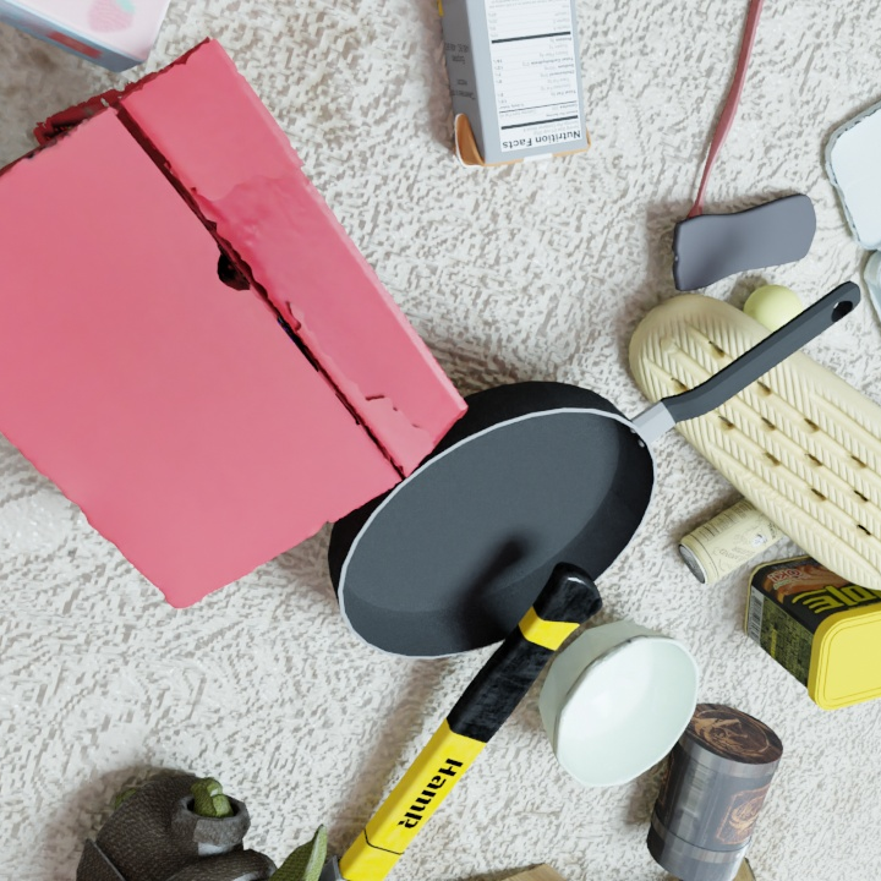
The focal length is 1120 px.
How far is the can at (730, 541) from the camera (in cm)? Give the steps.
Endpoints: (687, 567), (766, 516)
Actual size ≈ 6.6 cm
Size in pixels = √((766 - 687)² + (567 - 516)²) = 94 px
Depth = focal length · actual size / size in pixels = 1120 · 6.6 / 94 = 78.6 cm
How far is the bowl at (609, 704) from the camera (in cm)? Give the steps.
Endpoints: (619, 620), (619, 785)
Actual size ≈ 11.4 cm
Size in pixels = 785 - 620 = 165 px
Depth = focal length · actual size / size in pixels = 1120 · 11.4 / 165 = 77.4 cm
